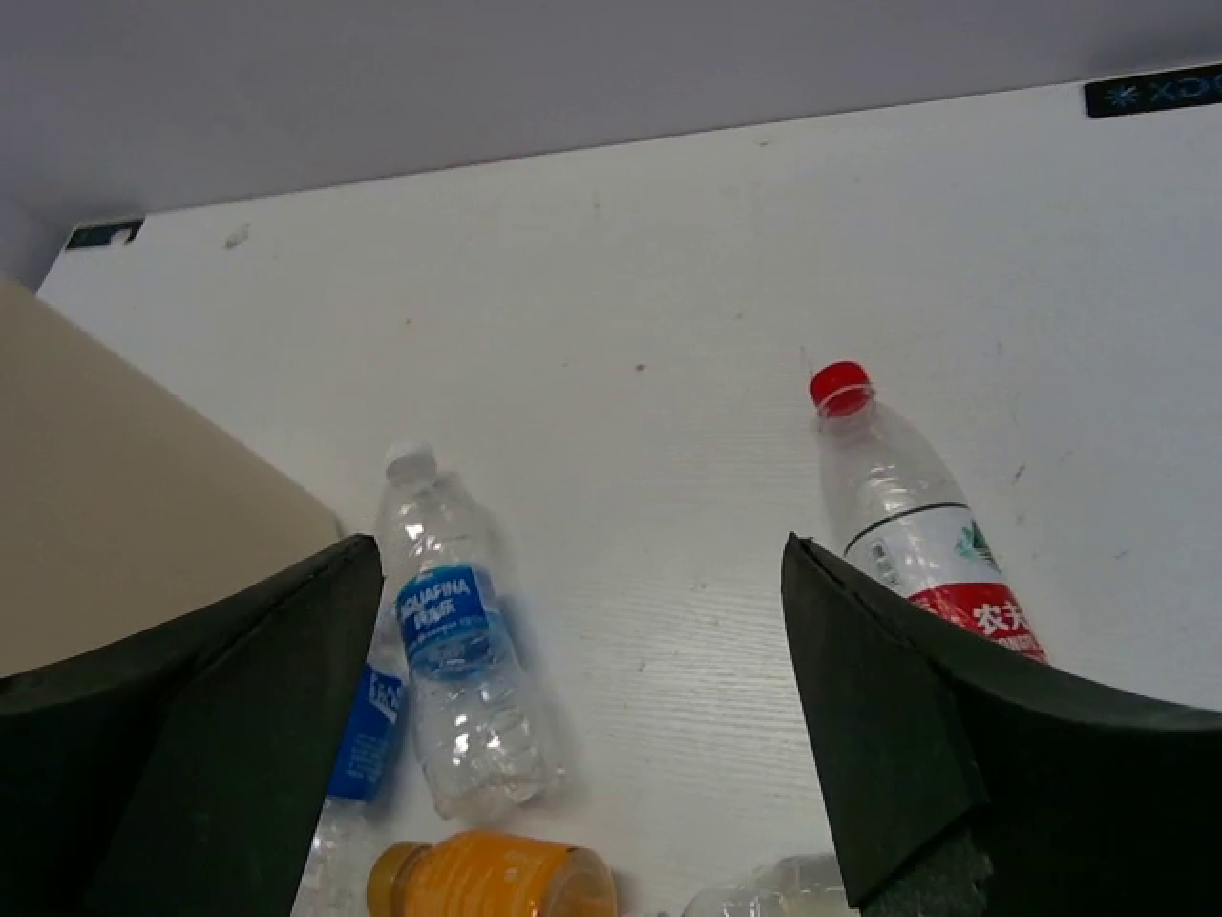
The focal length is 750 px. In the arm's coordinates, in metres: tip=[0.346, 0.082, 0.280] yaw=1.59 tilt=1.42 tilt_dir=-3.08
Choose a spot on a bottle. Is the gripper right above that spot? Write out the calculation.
Bottle: at (493, 874)
Going straight down, the gripper lands at: (771, 760)
Error right in the image ≈ -0.116 m
Error up in the image ≈ -0.051 m
Image right, in the arm's axes = (cos(yaw), sin(yaw)) = (cos(1.59), sin(1.59)) = (-0.019, 1.000)
Image up, in the arm's axes = (-sin(yaw), cos(yaw)) = (-1.000, -0.019)
Move = error right · image right + error up · image up = -0.116 · (-0.019, 1.000) + (-0.051) · (-1.000, -0.019) = (0.053, -0.115) m
Goal = tip + move = (0.346, 0.082) + (0.053, -0.115) = (0.399, -0.033) m
Distance to move = √(0.053² + (-0.115)²) = 0.127 m
Lined up (within 0.02 m)? 0.127 ≥ 0.02, so no
